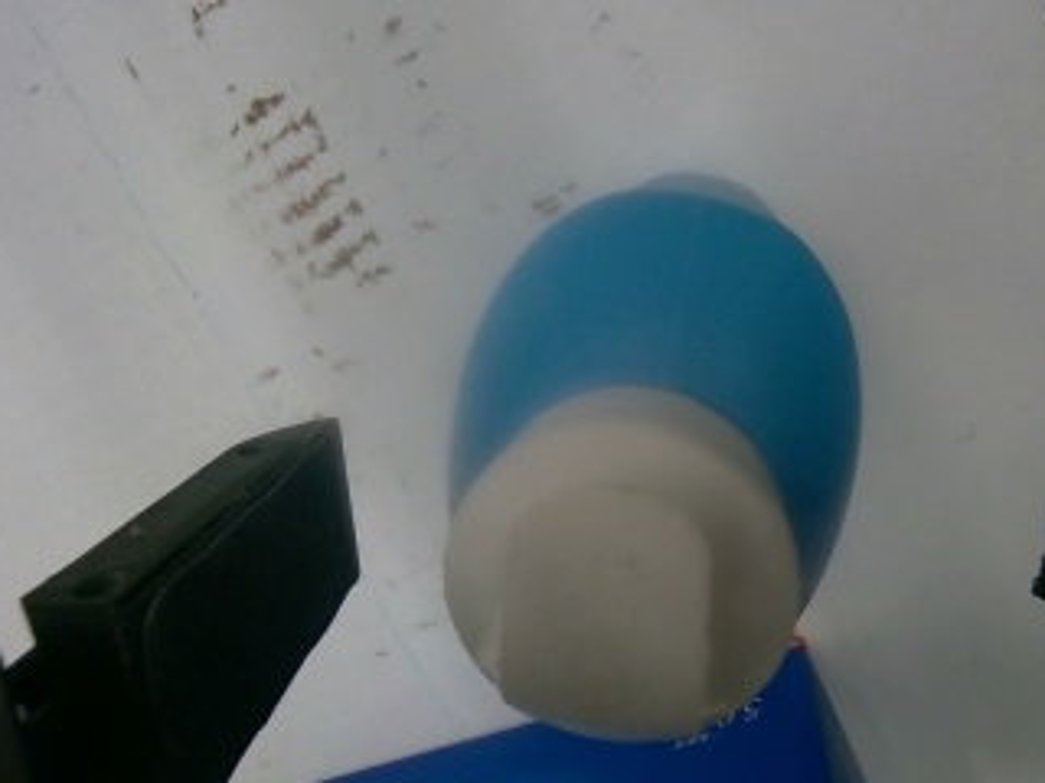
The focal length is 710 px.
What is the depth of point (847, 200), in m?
0.228
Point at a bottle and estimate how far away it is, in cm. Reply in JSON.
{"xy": [654, 448], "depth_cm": 6.0}
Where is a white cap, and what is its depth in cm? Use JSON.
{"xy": [622, 549], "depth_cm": 5.6}
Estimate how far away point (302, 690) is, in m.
0.310
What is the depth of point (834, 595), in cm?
26.6
